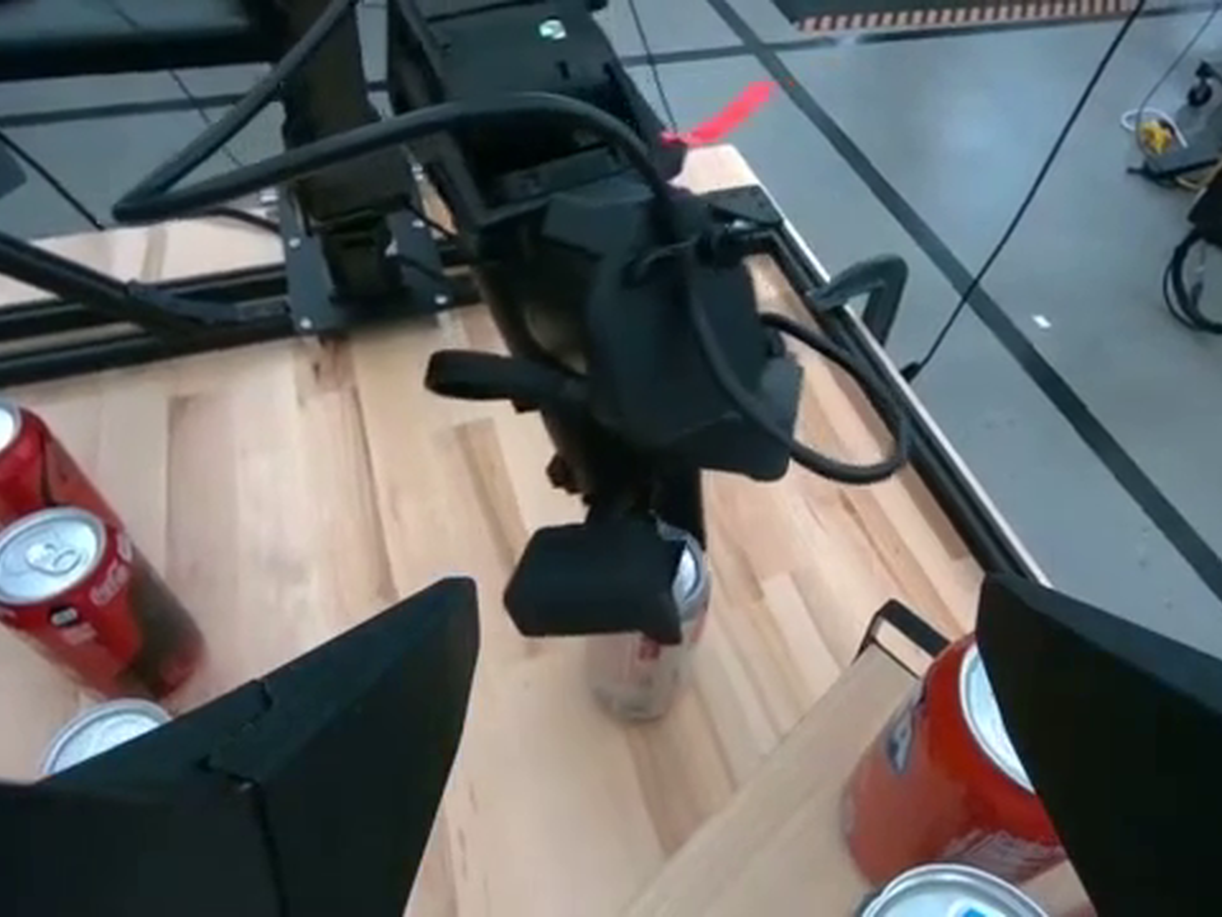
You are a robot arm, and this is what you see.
> If the red can @ <940, 803> and the canned beverage @ <82, 597> were towed in a line straight toward the camera, would the canned beverage @ <82, 597> be in front?
No.
> What sign is the red can @ <940, 803>'s horizontal offset from centre if leftward counts as positive, positive or negative?
Negative.
> A list of the two items meant to run from left to right was accidentally written right to left. Which item heads that mistaken list, the red can @ <940, 803> or the canned beverage @ <82, 597>?
The red can.
> Which way must the camera pan, left or right, for the canned beverage @ <82, 597> to arrive at the middle of the frame?
Left.
> Consider two claims. First: the canned beverage @ <82, 597> is farther from the lens than the red can @ <940, 803>. Second: the red can @ <940, 803> is farther from the lens than the canned beverage @ <82, 597>. Which one is correct, the second claim or the first claim?
The first claim.
